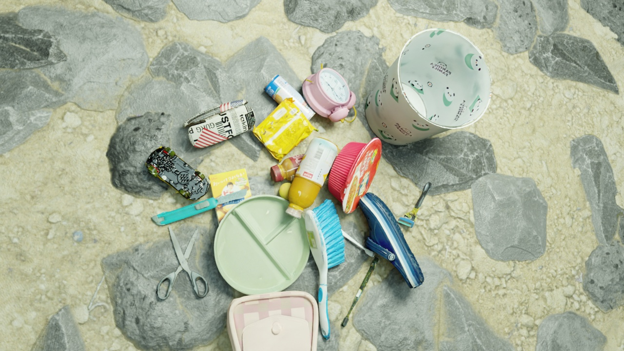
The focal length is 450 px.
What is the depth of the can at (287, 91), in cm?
110.4
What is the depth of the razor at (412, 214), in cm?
116.3
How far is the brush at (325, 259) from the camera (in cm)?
105.0
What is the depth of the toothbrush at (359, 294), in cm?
108.5
